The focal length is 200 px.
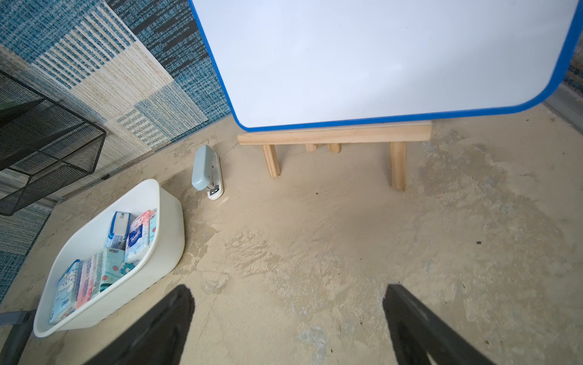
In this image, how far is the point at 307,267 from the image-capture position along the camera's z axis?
0.25 metres

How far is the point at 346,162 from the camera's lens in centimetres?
30.0

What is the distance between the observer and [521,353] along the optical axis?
158 millimetres

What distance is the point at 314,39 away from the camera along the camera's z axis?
188mm

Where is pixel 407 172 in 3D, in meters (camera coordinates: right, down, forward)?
(0.150, -0.009, 0.256)

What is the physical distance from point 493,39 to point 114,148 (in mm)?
764

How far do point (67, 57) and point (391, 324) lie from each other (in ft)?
2.10

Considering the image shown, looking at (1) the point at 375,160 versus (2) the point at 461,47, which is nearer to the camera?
(2) the point at 461,47

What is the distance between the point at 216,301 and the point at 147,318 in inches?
9.37

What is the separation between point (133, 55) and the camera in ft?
1.36

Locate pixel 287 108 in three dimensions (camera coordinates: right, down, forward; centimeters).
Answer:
(-0.1, -7.9, 24.1)

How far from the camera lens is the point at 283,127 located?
0.26m

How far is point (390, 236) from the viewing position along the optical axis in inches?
9.12

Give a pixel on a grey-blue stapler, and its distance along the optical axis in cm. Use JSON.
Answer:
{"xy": [206, 170], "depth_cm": 35.3}

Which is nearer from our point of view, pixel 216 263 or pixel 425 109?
pixel 425 109

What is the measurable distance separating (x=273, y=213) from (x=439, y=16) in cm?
26.0

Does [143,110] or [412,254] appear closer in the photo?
[412,254]

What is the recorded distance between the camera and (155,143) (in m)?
0.57
